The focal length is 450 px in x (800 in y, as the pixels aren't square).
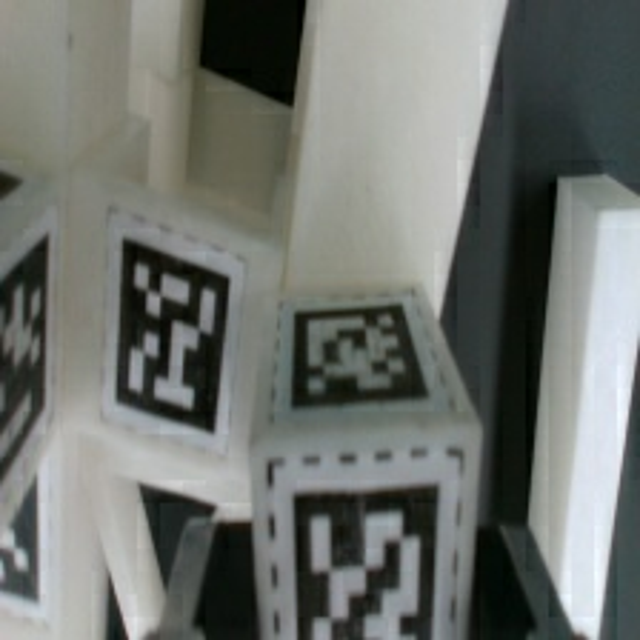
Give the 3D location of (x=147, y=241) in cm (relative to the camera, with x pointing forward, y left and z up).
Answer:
(10.9, 4.3, 1.0)

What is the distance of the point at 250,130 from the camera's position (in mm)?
173

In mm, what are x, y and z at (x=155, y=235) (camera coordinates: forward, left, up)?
(109, 41, 11)

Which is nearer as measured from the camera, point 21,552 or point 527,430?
point 21,552

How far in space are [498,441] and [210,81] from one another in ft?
0.52

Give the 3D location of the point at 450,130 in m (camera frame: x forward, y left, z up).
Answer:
(0.102, -0.028, 0.023)

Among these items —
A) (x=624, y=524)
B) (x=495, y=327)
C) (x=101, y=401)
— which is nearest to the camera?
(x=101, y=401)

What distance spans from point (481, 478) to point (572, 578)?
1.72 inches

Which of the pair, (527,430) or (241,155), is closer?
(241,155)

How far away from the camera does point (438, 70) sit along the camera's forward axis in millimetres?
99

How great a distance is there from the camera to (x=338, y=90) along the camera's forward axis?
10.0 centimetres

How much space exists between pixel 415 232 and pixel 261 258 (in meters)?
0.04

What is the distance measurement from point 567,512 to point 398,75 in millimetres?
146

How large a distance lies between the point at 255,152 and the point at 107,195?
0.07 meters

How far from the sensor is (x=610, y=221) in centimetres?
16.1

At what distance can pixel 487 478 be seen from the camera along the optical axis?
0.22 metres

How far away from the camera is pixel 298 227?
0.11m

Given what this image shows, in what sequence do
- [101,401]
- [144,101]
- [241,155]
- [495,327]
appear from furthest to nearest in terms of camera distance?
[495,327] → [241,155] → [144,101] → [101,401]

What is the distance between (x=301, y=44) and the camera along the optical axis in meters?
0.17

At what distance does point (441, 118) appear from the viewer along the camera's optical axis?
0.10 meters

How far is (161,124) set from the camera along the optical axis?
0.14m

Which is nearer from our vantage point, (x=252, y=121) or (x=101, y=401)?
(x=101, y=401)

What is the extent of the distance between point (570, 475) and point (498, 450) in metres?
0.03
